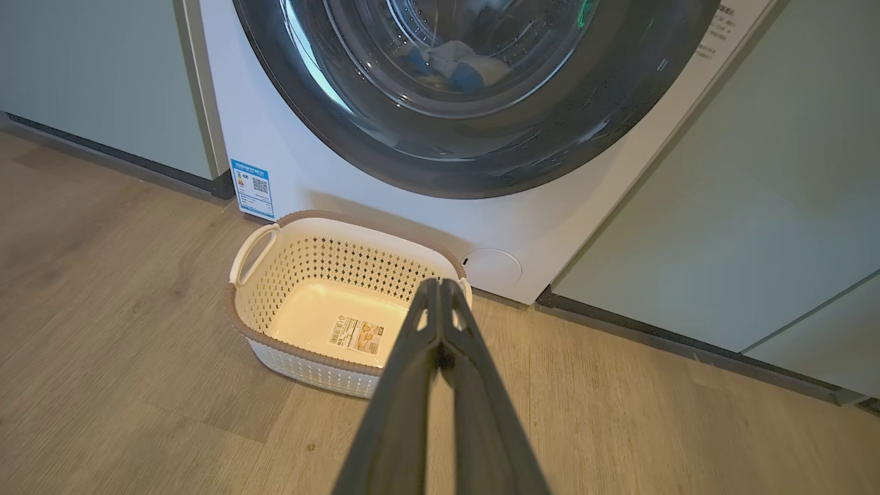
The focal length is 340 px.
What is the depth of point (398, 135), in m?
0.444
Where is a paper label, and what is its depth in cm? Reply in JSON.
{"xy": [355, 334], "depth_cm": 55.6}
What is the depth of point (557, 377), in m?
0.604
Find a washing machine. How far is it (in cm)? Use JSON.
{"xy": [463, 121], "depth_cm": 42.2}
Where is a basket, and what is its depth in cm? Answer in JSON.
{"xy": [322, 294], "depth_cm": 59.5}
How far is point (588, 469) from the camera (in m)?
0.511
